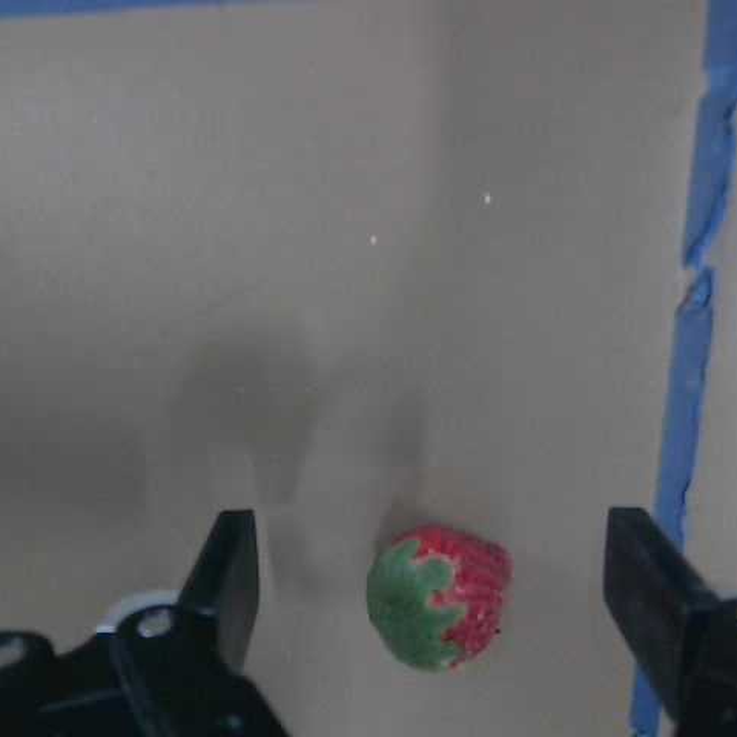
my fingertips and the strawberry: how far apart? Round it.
1 centimeter
